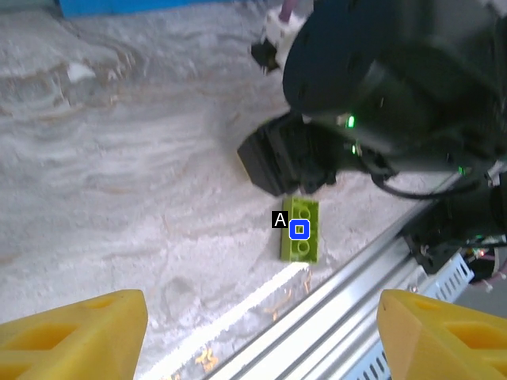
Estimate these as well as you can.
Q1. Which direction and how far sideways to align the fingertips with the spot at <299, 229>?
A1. right 0.040 metres

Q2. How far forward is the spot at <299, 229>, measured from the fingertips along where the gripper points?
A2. about 0.203 metres

